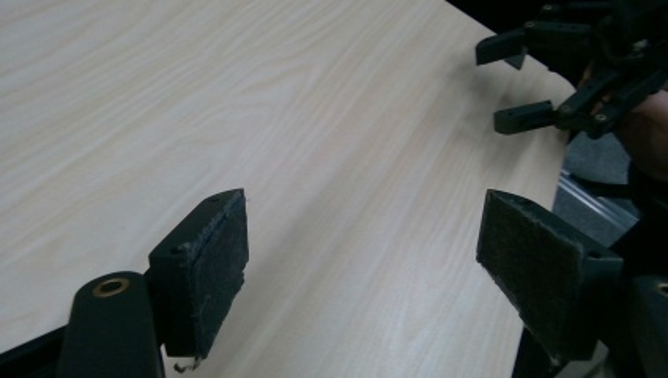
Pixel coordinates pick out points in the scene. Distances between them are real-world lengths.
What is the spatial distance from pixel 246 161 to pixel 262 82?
7.5cm

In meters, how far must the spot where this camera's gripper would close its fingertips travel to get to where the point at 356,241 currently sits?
0.114

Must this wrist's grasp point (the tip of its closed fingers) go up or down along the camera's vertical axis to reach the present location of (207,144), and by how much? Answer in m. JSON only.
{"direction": "up", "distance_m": 0.038}

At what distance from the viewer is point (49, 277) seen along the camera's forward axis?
0.169 m

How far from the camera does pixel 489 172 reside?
0.950 feet

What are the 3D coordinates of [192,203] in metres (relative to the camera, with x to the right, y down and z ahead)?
(-0.085, 0.009, 0.207)

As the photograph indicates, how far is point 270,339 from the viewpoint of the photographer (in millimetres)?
183

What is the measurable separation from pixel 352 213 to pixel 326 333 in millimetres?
78

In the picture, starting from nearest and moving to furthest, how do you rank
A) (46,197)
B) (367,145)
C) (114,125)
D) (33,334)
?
(33,334)
(46,197)
(114,125)
(367,145)

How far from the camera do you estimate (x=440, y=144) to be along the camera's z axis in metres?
0.289

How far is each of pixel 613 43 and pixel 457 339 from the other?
0.245 meters

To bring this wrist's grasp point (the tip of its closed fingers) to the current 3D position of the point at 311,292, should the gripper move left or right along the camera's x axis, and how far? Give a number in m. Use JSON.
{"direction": "left", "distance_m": 0.023}

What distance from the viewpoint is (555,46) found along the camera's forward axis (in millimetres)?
283

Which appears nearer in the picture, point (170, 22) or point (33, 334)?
point (33, 334)

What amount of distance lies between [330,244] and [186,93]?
14.8cm

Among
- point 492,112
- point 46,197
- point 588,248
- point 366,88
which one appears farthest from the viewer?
point 492,112

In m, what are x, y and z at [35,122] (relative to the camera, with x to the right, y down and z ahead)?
(-0.179, -0.040, 0.203)

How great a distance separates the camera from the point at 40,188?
0.187 metres

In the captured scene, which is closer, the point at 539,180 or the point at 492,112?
the point at 539,180

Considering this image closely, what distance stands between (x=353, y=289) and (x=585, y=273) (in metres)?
0.155

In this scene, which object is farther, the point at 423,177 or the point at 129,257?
the point at 423,177

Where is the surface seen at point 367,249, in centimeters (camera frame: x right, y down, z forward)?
(2.2, 3.9, 22.4)

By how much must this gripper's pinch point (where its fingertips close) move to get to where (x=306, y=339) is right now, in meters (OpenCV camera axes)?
(-0.025, 0.075, 0.074)

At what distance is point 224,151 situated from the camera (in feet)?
0.753

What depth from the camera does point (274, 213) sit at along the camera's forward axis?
0.218m

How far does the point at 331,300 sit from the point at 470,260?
10.7cm

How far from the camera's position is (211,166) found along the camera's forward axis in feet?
0.728
